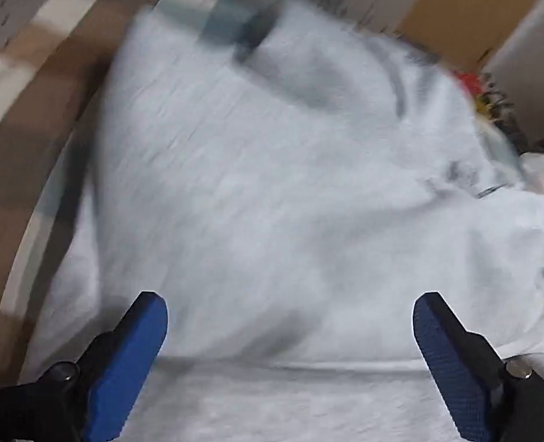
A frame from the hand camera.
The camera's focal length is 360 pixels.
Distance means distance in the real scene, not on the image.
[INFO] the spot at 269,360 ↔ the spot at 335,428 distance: 5.0 cm
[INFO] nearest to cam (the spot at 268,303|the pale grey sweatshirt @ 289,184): The spot at 268,303
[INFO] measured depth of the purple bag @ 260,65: Not in the image
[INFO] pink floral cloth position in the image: Pink floral cloth not visible
